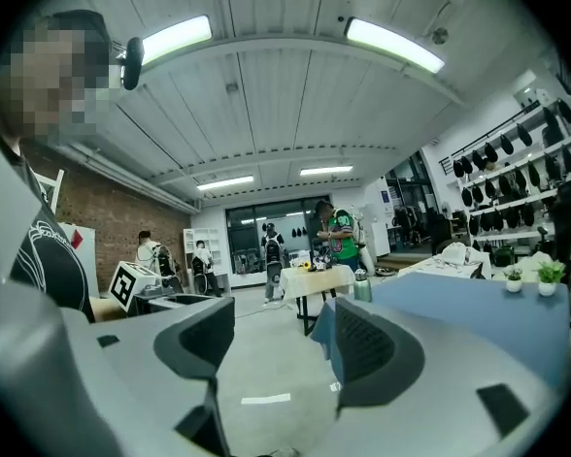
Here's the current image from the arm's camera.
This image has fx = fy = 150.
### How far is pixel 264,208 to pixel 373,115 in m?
3.74 metres

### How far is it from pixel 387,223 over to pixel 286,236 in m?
3.55 metres

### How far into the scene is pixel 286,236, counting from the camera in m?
4.64 metres

